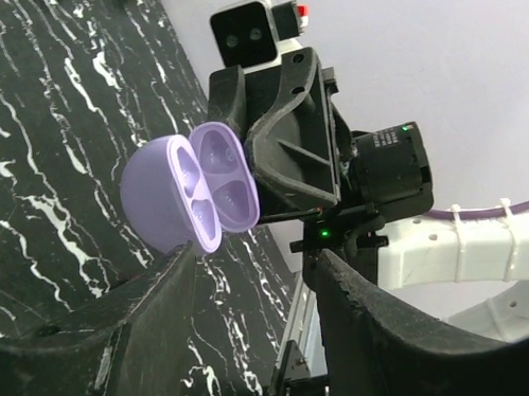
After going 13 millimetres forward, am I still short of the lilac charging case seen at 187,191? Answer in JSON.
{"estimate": true}
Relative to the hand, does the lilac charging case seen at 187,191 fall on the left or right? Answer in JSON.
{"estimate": "left"}
